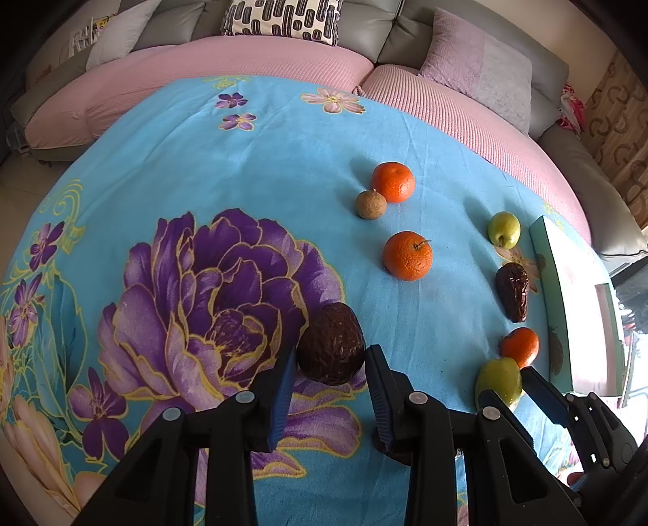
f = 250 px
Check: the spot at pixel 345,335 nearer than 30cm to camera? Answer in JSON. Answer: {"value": true}
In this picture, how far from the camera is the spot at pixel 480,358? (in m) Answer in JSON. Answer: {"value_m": 0.162}
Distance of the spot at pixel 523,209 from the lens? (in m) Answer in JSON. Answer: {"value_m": 0.276}
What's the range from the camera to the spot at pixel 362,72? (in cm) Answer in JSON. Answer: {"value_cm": 49.0}
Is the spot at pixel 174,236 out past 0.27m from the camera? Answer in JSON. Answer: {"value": false}
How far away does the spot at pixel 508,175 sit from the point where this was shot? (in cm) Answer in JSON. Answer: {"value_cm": 31.1}
